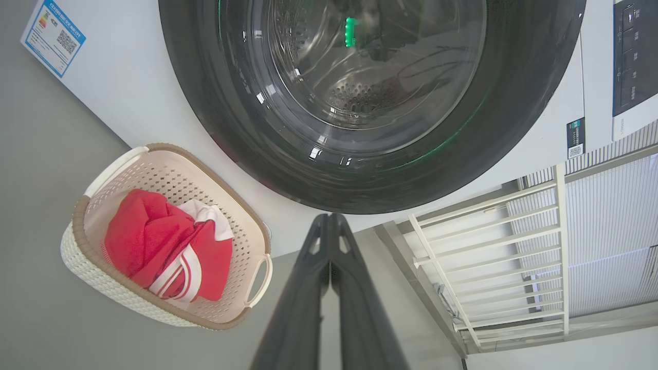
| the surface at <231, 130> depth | 15.9 in |
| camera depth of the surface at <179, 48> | 13.8 in |
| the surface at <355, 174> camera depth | 16.4 in |
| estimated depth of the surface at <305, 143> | 16.6 in |
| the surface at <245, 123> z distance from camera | 15.7 in |
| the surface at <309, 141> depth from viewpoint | 16.7 in |
